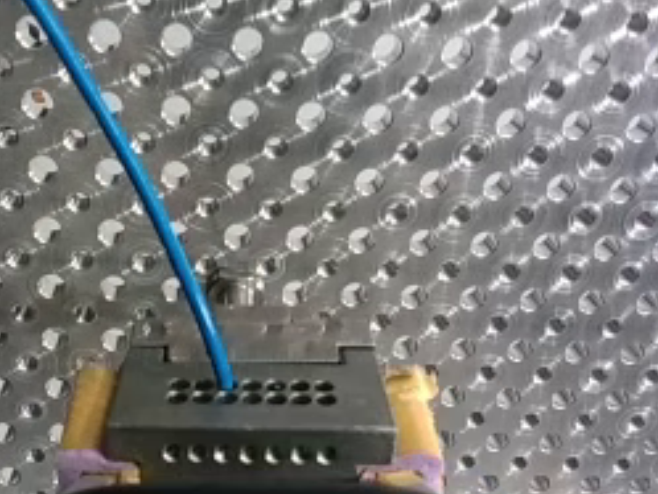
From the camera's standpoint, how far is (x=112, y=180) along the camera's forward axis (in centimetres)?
24.5

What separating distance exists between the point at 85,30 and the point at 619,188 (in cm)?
17.5

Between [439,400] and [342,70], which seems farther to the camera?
[439,400]

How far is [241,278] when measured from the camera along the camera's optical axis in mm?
259

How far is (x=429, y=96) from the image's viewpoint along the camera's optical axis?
24.9cm

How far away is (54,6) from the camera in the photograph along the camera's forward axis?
22.2 cm

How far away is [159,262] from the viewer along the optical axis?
10.18 inches

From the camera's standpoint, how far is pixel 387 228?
10.48 inches

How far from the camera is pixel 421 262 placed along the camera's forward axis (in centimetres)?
27.3

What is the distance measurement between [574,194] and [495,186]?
26 millimetres

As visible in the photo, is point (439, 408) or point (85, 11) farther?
point (439, 408)

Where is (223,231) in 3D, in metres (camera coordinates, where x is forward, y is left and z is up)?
(0.258, 0.034, 0.005)

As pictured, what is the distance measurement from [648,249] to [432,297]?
0.07 m

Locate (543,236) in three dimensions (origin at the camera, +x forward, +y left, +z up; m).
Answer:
(0.276, -0.071, 0.003)

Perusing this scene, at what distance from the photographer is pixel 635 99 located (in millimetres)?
259

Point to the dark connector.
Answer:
(252, 423)

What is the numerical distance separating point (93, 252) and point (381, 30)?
11.4 centimetres
